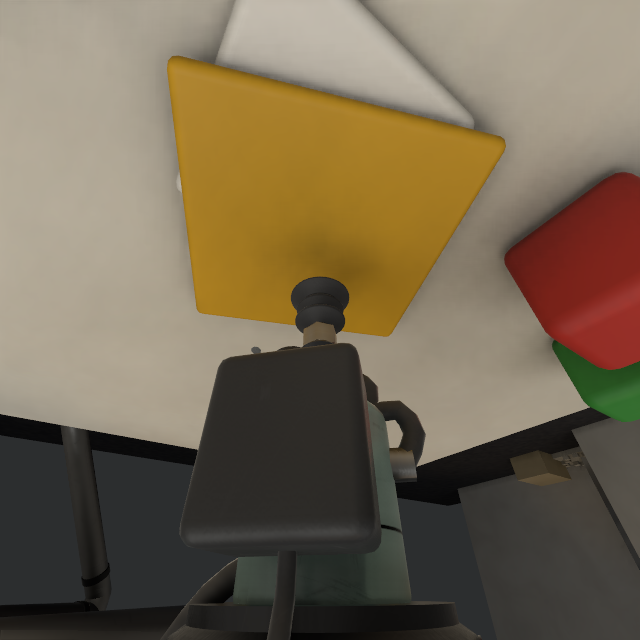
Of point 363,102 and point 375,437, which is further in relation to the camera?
point 363,102

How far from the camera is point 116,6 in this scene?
0.099 meters

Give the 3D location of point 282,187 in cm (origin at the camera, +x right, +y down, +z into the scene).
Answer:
(-1.5, -5.3, 12.6)

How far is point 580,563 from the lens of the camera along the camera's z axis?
8.428 feet

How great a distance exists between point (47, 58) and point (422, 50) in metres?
0.129

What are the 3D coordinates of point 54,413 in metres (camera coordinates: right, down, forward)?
(-0.270, 0.095, 0.322)

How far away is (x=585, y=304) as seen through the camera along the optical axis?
0.415ft

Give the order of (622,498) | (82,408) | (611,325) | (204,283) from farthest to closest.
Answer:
(622,498)
(82,408)
(204,283)
(611,325)

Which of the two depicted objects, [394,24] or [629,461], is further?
[629,461]

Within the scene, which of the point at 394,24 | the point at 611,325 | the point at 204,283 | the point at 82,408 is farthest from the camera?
the point at 82,408

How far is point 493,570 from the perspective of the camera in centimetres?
305.9

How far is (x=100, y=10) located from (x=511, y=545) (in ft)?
13.547

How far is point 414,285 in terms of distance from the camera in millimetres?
167

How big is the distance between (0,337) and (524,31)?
0.338 metres

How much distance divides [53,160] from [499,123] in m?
0.185

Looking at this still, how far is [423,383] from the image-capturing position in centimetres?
28.2

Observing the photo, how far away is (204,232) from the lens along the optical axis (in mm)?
141

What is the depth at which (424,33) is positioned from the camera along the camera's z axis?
105mm

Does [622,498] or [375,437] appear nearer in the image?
[375,437]

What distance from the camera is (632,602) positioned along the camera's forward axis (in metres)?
2.272

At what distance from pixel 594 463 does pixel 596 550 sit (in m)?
1.002

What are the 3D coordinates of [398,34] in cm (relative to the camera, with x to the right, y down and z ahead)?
(2.6, -9.5, 10.5)

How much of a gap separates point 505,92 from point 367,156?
0.186ft
